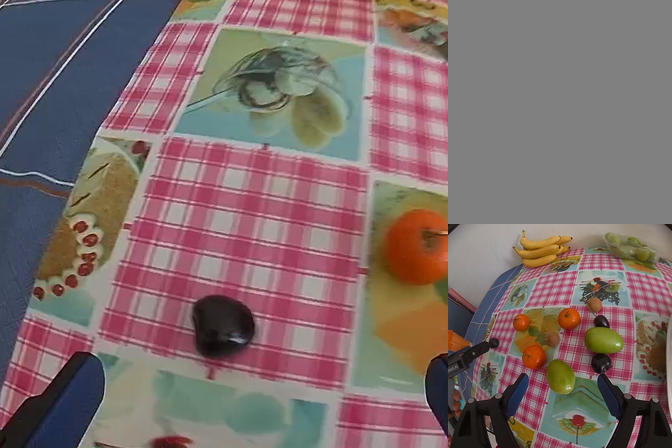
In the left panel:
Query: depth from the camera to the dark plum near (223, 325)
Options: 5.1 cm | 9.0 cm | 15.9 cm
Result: 15.9 cm
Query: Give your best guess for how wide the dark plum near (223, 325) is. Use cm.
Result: 2.6 cm
